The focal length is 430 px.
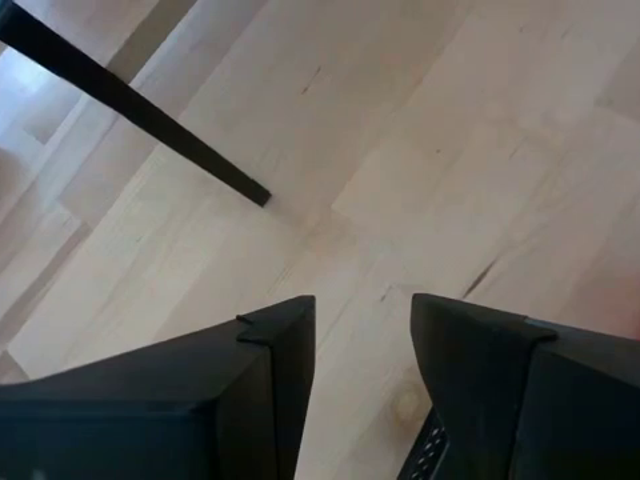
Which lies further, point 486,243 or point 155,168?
point 155,168

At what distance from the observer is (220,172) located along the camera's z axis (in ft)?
0.800

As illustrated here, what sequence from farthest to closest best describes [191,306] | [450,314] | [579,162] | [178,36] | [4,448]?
1. [178,36]
2. [191,306]
3. [579,162]
4. [450,314]
5. [4,448]

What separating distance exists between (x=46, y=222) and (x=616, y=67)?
1.344 feet

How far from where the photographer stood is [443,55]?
284 millimetres

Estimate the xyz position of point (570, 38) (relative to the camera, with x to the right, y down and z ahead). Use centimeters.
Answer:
(15.4, -12.4, 26.4)

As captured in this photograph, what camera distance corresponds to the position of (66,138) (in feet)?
1.165

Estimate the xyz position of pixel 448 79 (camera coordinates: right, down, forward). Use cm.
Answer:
(8.3, -10.4, 27.9)

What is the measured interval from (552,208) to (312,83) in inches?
7.00

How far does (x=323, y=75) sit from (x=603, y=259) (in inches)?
8.29

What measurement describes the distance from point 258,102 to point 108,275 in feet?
0.546

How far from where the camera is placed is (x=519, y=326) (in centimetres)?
6.9

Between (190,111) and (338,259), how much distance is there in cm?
16.8

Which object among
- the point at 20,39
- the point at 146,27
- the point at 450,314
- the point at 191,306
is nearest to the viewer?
the point at 450,314

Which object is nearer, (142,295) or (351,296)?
(351,296)

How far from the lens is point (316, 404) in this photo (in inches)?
9.84

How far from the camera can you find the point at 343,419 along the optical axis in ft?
0.801

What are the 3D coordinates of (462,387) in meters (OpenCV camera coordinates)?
(0.027, 0.028, 0.080)

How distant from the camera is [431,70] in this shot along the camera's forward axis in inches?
11.20

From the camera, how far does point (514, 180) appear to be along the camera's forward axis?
252 mm

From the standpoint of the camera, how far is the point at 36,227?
1.113ft

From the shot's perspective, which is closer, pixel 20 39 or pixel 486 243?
pixel 20 39
